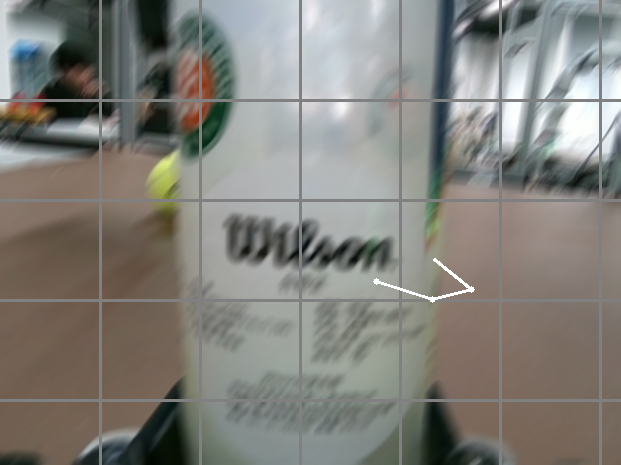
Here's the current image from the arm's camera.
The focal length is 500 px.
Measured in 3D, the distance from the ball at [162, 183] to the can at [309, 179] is 476 millimetres.
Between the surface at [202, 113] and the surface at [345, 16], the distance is 34 millimetres.
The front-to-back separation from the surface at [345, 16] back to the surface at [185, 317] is 27 millimetres.
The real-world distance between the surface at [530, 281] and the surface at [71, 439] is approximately 370 millimetres.
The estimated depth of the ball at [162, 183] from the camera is 542 millimetres.
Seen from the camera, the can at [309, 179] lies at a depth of 95 millimetres.
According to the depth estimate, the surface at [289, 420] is 103 millimetres from the camera.
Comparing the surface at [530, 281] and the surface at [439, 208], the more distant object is the surface at [530, 281].
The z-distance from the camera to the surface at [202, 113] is 101 millimetres.
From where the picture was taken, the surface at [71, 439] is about 185 millimetres away.
